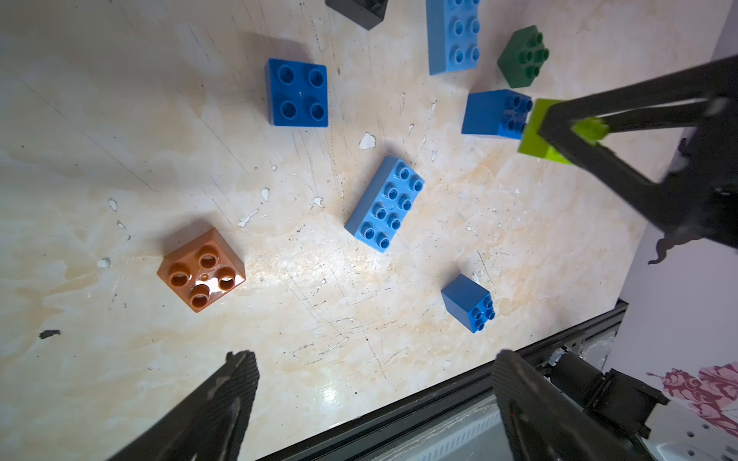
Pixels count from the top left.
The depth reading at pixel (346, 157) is 7.3 in.
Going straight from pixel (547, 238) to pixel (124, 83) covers 17.2 in.
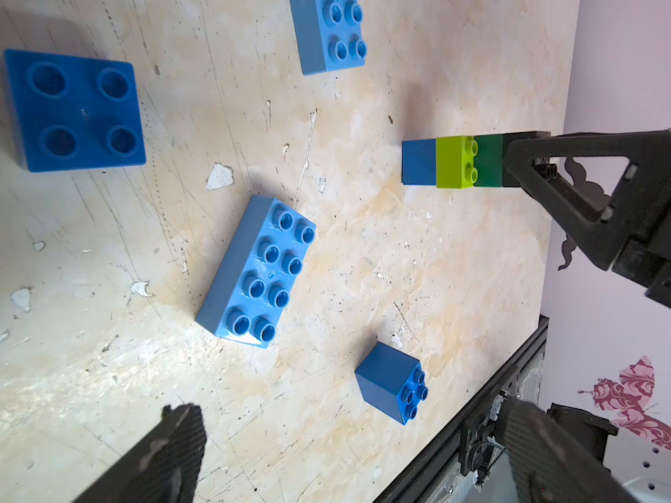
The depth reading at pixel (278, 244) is 6.7 in.
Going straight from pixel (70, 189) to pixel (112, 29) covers 2.2 in.
